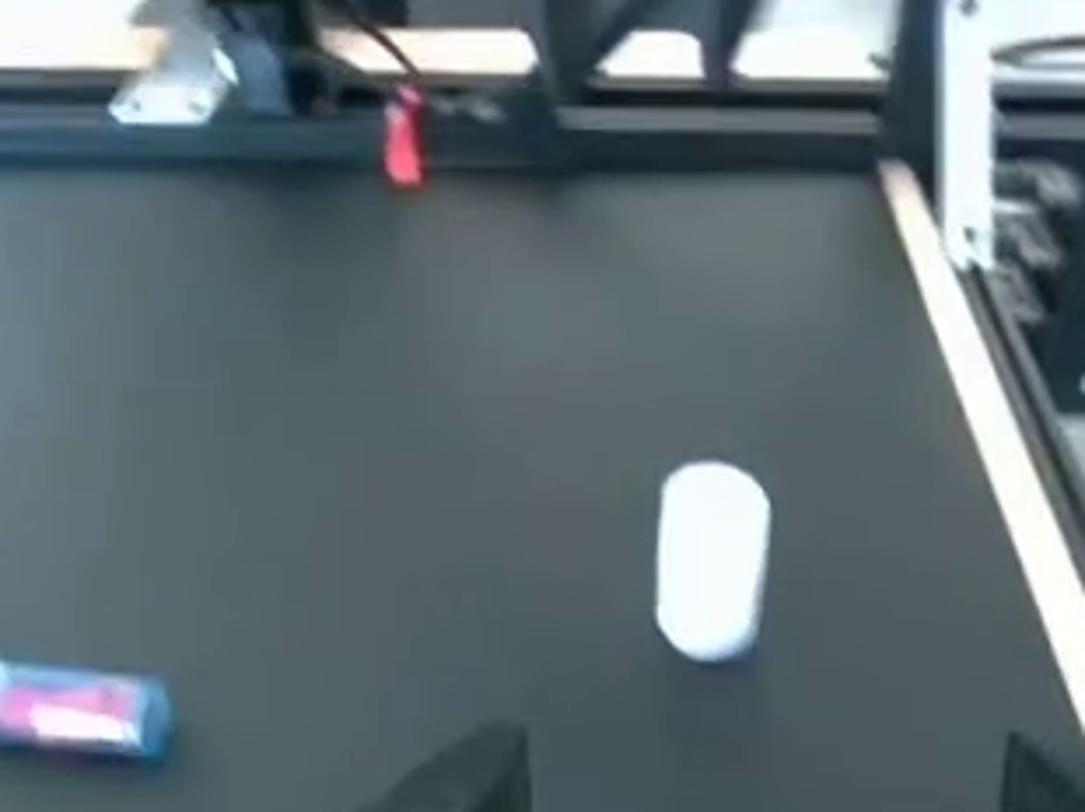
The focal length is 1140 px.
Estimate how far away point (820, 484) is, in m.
0.455
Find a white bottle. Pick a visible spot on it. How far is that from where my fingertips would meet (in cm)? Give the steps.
Where the fingertips would meet: pixel (773, 772), depth ≈ 11.0 cm
White bottle: pixel (715, 516), depth ≈ 35.3 cm
Forward = object depth − fingertip depth = 35.3 − 11.0 = 24.3 cm
Right of the fingertips ≈ 0.5 cm
Down from the fingertips ≈ -3.7 cm
Straight-line distance = √(forward² + right² + down²) = √(24.3² + 0.5² + (-3.7)²) = 24.6 cm
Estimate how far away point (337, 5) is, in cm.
61.7
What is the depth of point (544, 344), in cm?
51.4
